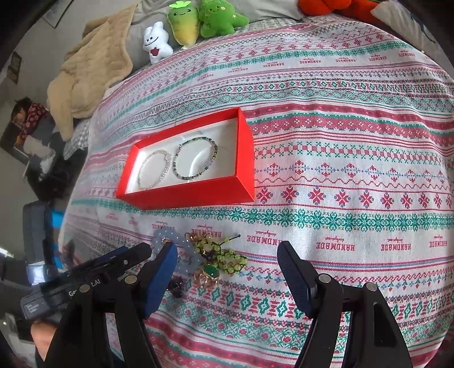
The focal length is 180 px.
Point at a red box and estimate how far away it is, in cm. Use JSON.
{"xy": [235, 188], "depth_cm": 15.8}
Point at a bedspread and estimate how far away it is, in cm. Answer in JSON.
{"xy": [349, 113], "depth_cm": 16.4}
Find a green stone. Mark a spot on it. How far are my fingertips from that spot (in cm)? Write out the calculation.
Where the fingertips would meet: at (229, 247), depth ≈ 12.9 cm
Green stone: at (208, 269), depth ≈ 17.2 cm
Ahead = object depth - fingertip depth = 17.2 - 12.9 = 4.3 cm
Right of the fingertips ≈ -2.1 cm
Down from the fingertips ≈ 3.6 cm
Total distance = √(ahead² + right² + down²) = √(4.3² + (-2.1)² + 3.6²) = 6.0 cm
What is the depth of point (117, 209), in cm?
27.2
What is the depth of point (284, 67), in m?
0.233
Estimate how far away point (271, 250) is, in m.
0.159
